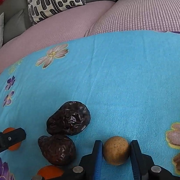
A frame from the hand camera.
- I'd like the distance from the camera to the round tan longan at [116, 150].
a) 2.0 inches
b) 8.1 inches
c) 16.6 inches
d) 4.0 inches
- d
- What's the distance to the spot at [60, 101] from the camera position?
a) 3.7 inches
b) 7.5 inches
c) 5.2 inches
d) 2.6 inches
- b
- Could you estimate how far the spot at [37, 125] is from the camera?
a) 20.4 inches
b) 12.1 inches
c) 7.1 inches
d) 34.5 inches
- c
